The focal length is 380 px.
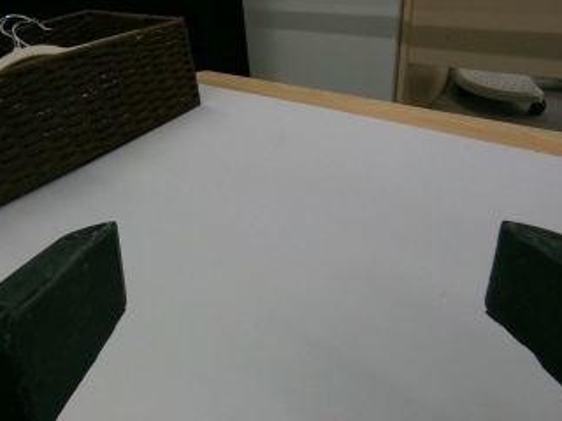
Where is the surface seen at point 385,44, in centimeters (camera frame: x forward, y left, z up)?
(144.9, -39.5, 62.8)

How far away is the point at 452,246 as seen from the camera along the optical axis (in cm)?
29.5

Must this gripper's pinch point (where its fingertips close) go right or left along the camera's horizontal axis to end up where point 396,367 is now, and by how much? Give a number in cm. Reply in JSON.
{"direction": "right", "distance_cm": 6.1}

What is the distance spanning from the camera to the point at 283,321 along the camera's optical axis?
0.256 m

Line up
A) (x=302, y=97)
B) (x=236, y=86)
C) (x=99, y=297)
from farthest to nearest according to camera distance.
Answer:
1. (x=236, y=86)
2. (x=302, y=97)
3. (x=99, y=297)

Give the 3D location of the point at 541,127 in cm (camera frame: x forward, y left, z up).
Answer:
(160.2, -108.1, 34.7)

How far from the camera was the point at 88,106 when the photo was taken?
0.433 m

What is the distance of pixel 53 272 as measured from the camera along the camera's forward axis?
0.067 m

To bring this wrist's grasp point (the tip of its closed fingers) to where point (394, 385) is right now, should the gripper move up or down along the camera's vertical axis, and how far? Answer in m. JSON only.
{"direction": "down", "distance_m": 0.092}

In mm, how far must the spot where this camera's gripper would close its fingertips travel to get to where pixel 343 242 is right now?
203

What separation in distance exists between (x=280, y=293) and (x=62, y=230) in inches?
8.94

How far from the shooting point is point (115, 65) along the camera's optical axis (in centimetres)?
44.3

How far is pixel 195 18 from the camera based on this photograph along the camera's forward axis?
1.457 meters

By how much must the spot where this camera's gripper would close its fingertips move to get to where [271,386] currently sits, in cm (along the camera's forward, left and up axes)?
(10.8, 1.1, -9.6)

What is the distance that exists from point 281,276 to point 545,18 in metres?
1.341

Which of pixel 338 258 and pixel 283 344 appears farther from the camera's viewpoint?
pixel 338 258

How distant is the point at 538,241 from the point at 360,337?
0.596 ft

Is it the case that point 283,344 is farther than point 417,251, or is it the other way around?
point 417,251

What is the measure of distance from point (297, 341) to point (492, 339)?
0.385 feet

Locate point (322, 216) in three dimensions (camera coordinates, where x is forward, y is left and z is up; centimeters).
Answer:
(33.8, -3.6, -0.5)

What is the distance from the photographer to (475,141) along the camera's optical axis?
40.9 centimetres

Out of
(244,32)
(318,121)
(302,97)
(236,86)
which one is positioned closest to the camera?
(318,121)

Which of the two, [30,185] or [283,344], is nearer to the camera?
[283,344]

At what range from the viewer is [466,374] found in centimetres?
21.6

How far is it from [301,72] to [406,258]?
1.523 m

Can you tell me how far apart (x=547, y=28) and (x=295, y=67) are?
0.896 metres

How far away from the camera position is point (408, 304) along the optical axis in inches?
10.14
